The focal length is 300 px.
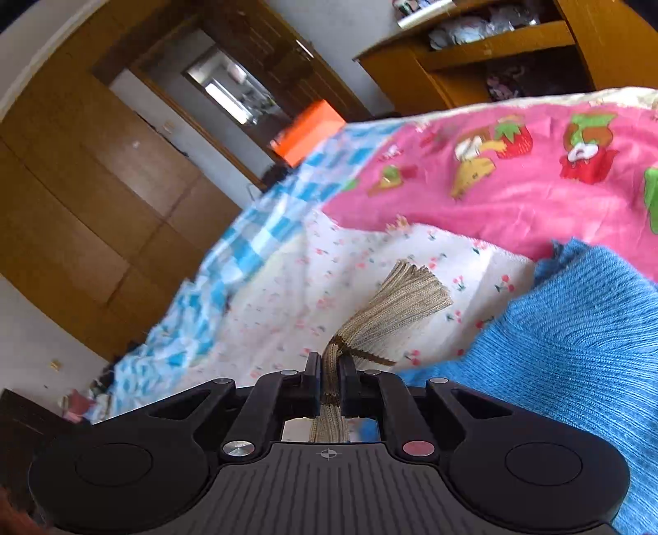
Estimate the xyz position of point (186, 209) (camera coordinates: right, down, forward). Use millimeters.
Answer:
(-1035, -536, 2001)

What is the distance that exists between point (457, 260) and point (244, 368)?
32.3cm

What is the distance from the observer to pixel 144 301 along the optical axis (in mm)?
2030

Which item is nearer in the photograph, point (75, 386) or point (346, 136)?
point (346, 136)

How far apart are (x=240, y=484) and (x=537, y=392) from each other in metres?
0.16

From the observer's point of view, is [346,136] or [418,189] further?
[346,136]

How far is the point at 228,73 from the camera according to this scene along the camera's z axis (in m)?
3.31

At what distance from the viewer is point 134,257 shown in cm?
191.1

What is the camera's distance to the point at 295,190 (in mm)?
762

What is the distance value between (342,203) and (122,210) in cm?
197.4

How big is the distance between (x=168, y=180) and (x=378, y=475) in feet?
7.50

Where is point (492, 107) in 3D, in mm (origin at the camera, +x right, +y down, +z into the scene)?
(229, -249, 336)

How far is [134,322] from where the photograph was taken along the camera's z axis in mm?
2036

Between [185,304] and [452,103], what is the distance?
49.03 inches

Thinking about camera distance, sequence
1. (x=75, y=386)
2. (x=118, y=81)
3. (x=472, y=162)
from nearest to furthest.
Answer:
(x=472, y=162) < (x=75, y=386) < (x=118, y=81)

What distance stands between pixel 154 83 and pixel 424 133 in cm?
272.2

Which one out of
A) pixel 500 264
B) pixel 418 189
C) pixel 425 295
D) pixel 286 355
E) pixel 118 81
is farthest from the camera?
pixel 118 81

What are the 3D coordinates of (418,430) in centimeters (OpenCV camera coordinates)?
(2.0, 3.3, 6.2)

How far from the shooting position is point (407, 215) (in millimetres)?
346

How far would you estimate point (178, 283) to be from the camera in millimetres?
2114

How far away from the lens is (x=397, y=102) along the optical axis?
1.18 m

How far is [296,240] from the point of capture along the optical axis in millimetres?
556
